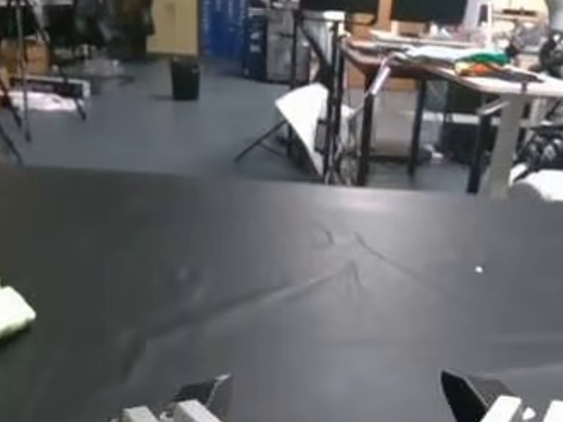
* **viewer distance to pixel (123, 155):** 3.499 m
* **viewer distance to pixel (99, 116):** 4.383 m
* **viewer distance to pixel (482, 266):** 0.461 m
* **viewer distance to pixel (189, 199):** 0.574 m
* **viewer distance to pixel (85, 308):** 0.379 m
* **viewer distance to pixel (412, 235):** 0.513 m
